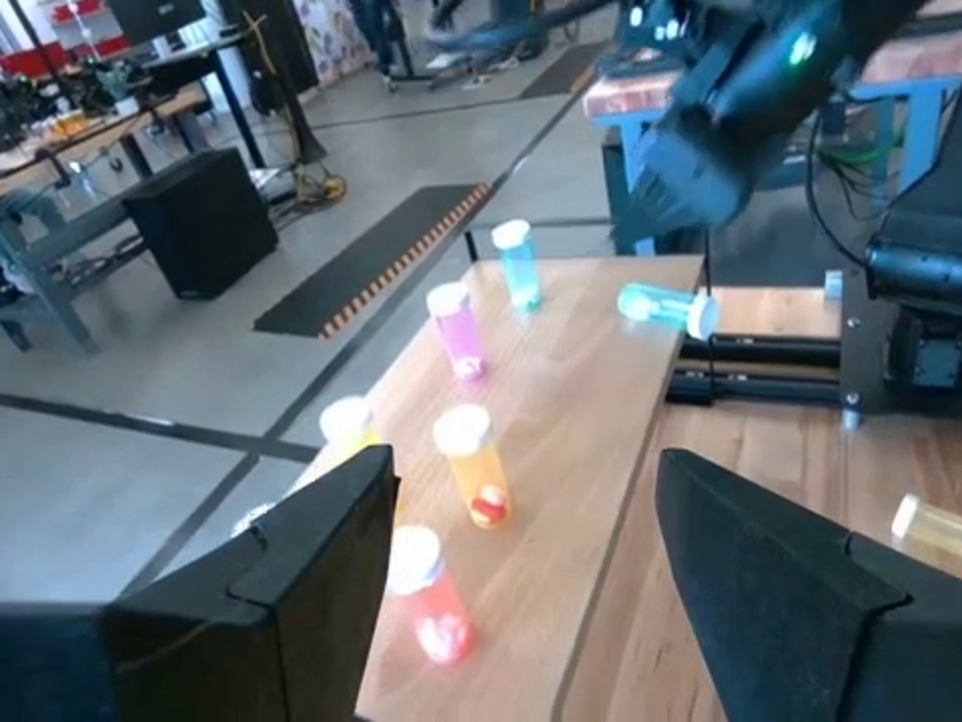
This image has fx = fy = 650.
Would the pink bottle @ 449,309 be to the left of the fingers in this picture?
yes
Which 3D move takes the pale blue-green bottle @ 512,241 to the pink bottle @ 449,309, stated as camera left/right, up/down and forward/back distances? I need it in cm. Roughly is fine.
4 cm left / 5 cm down / 6 cm back
